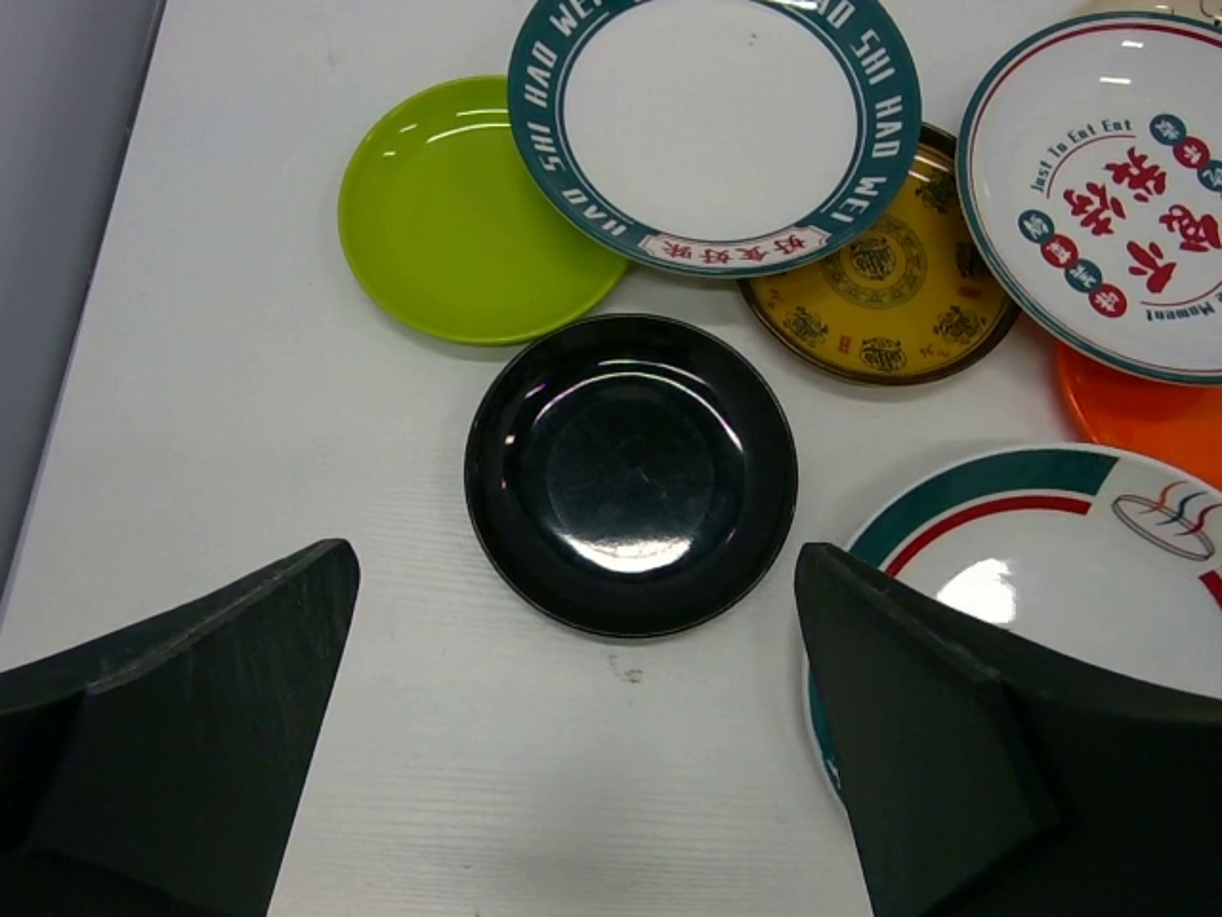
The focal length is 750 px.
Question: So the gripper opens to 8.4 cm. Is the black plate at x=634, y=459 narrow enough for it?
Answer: no

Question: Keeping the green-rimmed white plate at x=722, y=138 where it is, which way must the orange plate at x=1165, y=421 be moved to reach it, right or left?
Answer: left

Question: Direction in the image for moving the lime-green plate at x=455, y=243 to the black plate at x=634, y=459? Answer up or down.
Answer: down

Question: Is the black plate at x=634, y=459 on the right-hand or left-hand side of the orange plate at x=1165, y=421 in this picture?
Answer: left

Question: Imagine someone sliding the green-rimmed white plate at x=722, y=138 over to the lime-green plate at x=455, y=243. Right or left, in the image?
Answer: left

